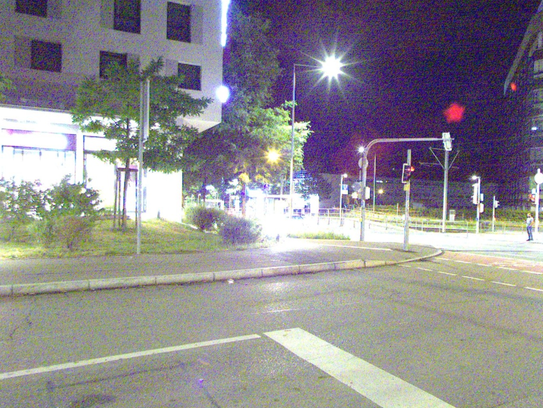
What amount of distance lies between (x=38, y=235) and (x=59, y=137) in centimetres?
1112

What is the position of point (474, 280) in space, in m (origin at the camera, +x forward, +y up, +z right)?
(8.62, -1.49, 4.10)

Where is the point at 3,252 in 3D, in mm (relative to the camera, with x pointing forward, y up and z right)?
(8467, -930, -5355)

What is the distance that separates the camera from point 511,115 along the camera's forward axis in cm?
7799

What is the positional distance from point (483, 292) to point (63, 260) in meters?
7.65

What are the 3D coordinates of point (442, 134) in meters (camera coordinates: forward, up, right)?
(25.35, 3.94, 10.12)

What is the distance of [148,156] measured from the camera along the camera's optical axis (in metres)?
13.3

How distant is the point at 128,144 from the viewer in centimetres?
1302

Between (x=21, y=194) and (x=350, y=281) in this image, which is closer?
(x=350, y=281)

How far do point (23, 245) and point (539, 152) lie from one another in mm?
64690

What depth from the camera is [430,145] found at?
37.9 m

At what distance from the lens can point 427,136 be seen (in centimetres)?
2423

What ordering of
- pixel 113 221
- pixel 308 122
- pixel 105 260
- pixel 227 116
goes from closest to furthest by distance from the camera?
pixel 105 260 → pixel 113 221 → pixel 227 116 → pixel 308 122

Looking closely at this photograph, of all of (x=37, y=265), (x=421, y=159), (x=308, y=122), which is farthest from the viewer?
(x=421, y=159)

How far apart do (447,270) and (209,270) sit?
5.68m

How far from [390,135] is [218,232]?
14.2 m

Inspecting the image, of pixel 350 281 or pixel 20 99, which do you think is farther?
pixel 20 99

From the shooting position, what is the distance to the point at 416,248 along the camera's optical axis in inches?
570

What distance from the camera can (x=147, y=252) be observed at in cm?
925

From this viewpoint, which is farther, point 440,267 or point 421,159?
point 421,159

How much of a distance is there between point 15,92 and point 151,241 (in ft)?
40.1

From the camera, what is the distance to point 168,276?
750 centimetres

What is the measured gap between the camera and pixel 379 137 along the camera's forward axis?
22.8 metres
